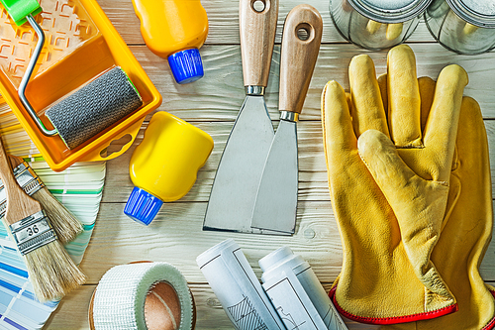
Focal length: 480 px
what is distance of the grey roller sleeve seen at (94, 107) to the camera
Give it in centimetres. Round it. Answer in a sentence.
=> The grey roller sleeve seen at (94, 107) is at a depth of 42 centimetres.
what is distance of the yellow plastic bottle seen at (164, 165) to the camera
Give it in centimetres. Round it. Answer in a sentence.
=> The yellow plastic bottle seen at (164, 165) is at a depth of 44 centimetres.
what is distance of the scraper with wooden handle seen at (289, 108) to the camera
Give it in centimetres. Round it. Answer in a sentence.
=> The scraper with wooden handle seen at (289, 108) is at a depth of 47 centimetres.
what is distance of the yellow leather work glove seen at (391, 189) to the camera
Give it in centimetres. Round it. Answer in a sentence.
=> The yellow leather work glove seen at (391, 189) is at a depth of 43 centimetres.
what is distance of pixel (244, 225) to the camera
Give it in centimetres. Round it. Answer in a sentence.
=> Pixel (244, 225) is at a depth of 47 centimetres.
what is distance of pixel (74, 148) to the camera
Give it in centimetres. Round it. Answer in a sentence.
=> Pixel (74, 148) is at a depth of 43 centimetres.
